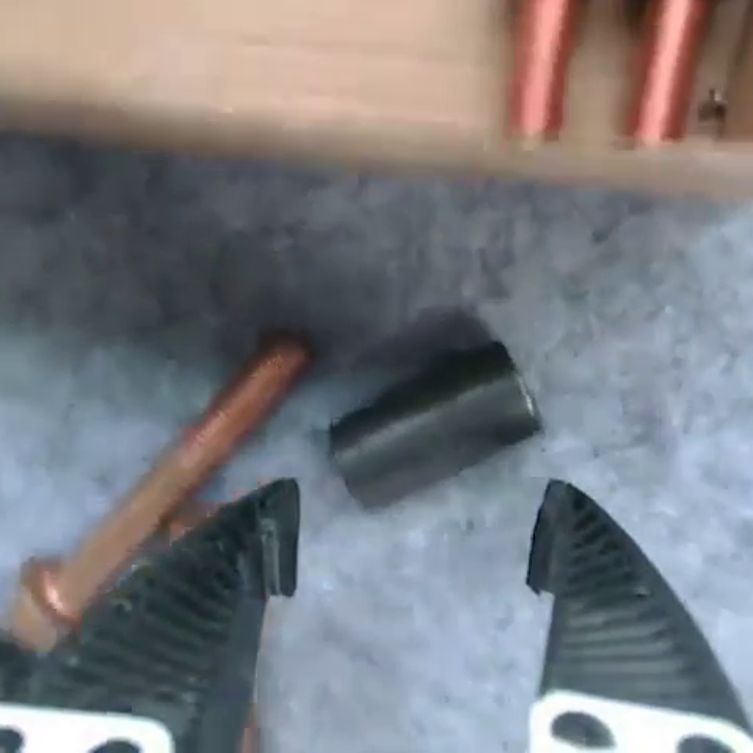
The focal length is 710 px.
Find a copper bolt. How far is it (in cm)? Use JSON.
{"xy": [57, 587], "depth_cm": 14.2}
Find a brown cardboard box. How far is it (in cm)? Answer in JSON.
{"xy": [391, 82], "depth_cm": 12.6}
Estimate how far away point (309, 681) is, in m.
0.144
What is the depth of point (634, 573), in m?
0.100
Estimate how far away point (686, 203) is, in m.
0.123
